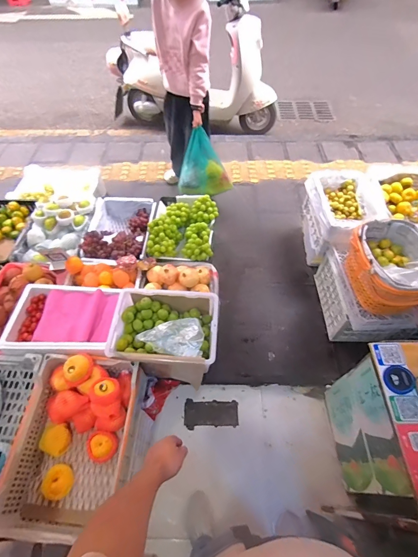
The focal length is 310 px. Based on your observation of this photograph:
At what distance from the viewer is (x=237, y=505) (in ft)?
4.297

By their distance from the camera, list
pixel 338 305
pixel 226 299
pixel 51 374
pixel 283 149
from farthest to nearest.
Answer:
1. pixel 283 149
2. pixel 226 299
3. pixel 338 305
4. pixel 51 374

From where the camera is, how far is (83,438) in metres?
1.126

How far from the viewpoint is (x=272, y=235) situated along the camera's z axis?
80.07 inches

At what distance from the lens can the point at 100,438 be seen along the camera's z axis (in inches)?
43.00

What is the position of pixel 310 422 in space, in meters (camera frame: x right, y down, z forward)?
(0.476, 0.676, 1.444)

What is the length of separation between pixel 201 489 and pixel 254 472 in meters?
0.250

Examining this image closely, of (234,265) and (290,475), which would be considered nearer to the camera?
(290,475)

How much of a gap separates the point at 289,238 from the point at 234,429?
1197mm

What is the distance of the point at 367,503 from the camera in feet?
3.988

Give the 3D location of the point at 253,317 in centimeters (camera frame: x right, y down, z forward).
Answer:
(23.9, 20.9, 166.3)

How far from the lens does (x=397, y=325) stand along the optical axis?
1351 millimetres

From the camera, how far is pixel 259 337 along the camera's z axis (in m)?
1.607

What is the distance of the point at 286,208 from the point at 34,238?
1631mm

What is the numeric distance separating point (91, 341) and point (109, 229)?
2.916ft

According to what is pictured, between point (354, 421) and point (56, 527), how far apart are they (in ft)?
3.638

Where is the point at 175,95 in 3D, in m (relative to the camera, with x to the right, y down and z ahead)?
(-0.185, -1.017, 1.703)

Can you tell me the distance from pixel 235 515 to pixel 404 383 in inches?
36.57

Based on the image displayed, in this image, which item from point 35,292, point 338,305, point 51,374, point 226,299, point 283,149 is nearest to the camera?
point 51,374

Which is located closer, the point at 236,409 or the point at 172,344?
the point at 172,344

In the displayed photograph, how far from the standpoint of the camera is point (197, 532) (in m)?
1.242

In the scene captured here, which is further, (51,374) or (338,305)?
(338,305)

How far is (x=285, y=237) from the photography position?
2022mm
